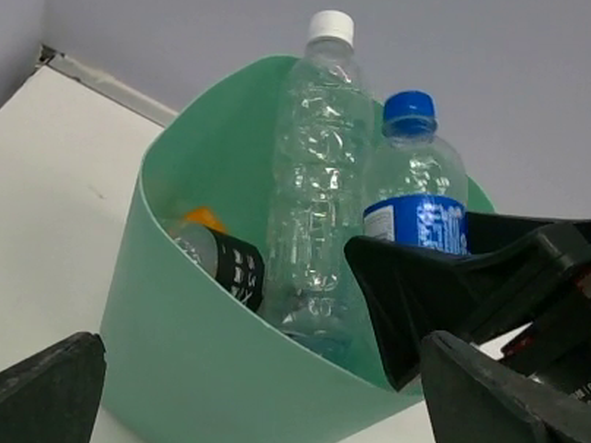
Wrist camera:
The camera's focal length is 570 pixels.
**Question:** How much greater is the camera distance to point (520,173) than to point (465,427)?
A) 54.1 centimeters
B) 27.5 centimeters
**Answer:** A) 54.1 centimeters

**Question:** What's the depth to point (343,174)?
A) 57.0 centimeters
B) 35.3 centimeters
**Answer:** B) 35.3 centimeters

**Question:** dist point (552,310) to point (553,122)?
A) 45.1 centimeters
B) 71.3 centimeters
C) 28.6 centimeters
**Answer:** A) 45.1 centimeters

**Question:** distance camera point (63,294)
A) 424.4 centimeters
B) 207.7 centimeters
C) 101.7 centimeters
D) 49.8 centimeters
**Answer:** D) 49.8 centimeters

